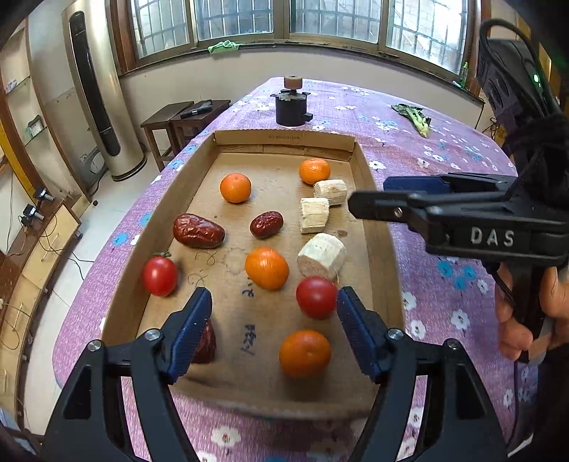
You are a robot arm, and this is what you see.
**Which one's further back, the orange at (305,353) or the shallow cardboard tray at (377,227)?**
the shallow cardboard tray

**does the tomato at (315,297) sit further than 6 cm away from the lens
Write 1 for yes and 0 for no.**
1

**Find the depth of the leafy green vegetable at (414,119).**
39.5 cm

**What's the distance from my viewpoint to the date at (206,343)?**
12.8 cm

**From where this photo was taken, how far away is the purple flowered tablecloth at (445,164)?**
30.7 cm

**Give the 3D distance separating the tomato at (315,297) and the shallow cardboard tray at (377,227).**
9.6 cm

